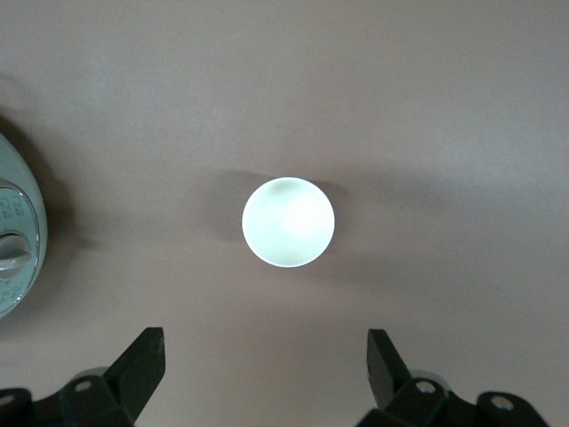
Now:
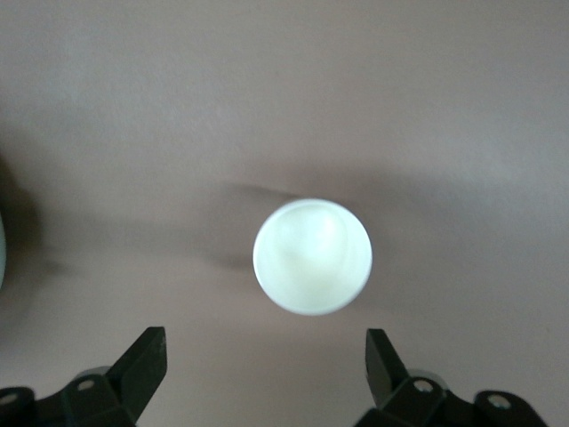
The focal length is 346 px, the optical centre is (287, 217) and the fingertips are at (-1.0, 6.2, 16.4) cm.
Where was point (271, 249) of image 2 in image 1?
[257, 221]
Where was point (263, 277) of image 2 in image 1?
[254, 246]
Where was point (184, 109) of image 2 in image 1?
[186, 111]
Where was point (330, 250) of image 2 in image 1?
[309, 224]
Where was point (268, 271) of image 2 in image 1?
[258, 240]
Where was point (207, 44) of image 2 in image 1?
[204, 57]
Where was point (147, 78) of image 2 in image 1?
[156, 86]
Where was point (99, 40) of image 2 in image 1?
[117, 57]
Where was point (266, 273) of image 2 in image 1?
[256, 242]
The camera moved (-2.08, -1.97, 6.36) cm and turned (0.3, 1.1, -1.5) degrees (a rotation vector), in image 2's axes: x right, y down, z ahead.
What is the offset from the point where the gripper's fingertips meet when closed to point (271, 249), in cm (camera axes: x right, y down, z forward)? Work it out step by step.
Match in image 1: (257, 221)
Lens distortion: small
With the camera's turn undone = (257, 221) rotated by (-0.3, -1.1, 1.5) degrees = (250, 222)
Parallax in y = 222 - 249 = -27 px
Pixels from centre = 222 - 217 = 5 px
Depth = (focal length * move down - pixels from centre * move ahead) / parallax = (346 * (-1.97) - 5 * 6.36) / (-27) = (-681.62 - 31.8) / (-27) = -713.42 / (-27) = 26.4 cm
Right of the camera = (x - centre x) * depth / focal length = (271 - 287) * 26.4 / 346 = -1.2 cm
Down from the camera = (y - centre y) * depth / focal length = (249 - 217) * 26.4 / 346 = 2.4 cm
From the fingertips = (right, down, depth) - fingertips = (-1.2, 2.4, 26.4) - (-1.0, 6.2, 16.4) = (-0.2, -3.8, 10.0) cm
Would closing now pinch that exact spot? no
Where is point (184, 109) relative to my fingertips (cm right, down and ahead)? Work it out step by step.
Match in image 1: (186, 111)
Lens distortion: small
With the camera's turn undone = (186, 111) rotated by (-0.3, -1.1, 1.5) degrees = (182, 110)
Parallax in x = 182 - 184 = -2 px, too small to triangulate
Depth ≈ 28.2 cm
Right of the camera = (x - centre x) * depth / focal length = (184 - 287) * 28.2 / 346 = -8.4 cm
Down from the camera = (y - centre y) * depth / focal length = (109 - 217) * 28.2 / 346 = -8.8 cm
From the fingertips = (right, down, depth) - fingertips = (-8.4, -8.8, 28.2) - (-1.0, 6.2, 16.4) = (-7.4, -15.0, 11.8) cm
Would closing now pinch that exact spot? no
